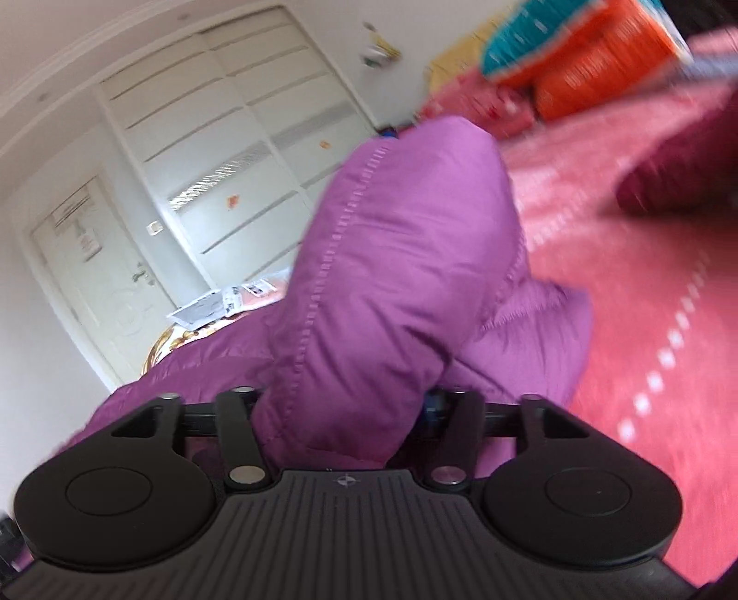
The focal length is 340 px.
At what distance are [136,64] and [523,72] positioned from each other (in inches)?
100.26

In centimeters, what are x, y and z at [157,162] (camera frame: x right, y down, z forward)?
(-136.0, -96.2, 189.0)

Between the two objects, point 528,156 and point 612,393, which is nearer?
point 612,393

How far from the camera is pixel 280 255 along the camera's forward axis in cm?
232.8

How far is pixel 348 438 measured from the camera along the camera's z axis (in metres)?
0.093

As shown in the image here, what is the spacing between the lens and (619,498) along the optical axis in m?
0.045

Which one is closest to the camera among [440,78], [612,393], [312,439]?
[312,439]

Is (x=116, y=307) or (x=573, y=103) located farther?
(x=116, y=307)

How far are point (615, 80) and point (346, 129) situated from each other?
2.166 m

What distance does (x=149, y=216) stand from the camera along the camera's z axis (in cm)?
207.1

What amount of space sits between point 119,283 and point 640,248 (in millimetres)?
2830

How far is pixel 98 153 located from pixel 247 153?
50.11 inches

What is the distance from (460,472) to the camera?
0.061 m

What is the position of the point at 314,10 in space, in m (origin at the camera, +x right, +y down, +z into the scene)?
(-0.346, -2.167, 1.856)

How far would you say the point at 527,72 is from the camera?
0.809m

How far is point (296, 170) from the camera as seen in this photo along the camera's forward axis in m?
2.319

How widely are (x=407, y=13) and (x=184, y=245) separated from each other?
1.994 metres

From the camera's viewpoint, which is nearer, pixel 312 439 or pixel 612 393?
pixel 312 439

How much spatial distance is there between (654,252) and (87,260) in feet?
9.713

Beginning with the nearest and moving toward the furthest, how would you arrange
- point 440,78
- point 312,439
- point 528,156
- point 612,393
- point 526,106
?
1. point 312,439
2. point 612,393
3. point 528,156
4. point 526,106
5. point 440,78

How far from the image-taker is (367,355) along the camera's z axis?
0.308ft

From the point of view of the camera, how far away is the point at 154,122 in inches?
72.37

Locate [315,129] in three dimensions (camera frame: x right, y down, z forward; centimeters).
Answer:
(-34.5, -132.0, 235.3)
